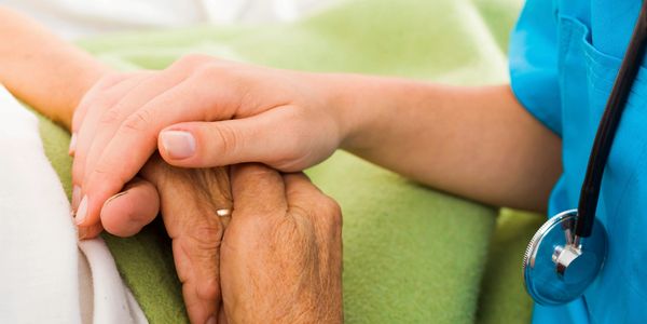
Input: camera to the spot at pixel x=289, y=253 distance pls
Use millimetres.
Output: 470 millimetres.
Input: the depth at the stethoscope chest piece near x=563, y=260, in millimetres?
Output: 468 millimetres.
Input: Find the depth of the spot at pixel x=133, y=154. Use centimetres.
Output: 47.0 centimetres.
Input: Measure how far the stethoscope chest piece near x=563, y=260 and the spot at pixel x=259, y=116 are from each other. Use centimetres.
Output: 15.3 centimetres.
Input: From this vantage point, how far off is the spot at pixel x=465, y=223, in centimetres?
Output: 60.3 centimetres.
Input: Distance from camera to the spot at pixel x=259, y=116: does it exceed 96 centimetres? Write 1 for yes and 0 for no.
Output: 0
